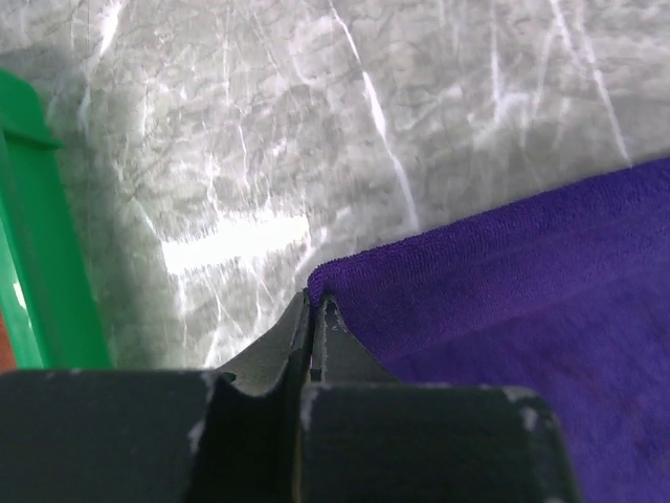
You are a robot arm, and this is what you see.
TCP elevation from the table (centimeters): 5.7
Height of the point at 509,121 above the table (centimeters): 0.0
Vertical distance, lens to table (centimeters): 20.5
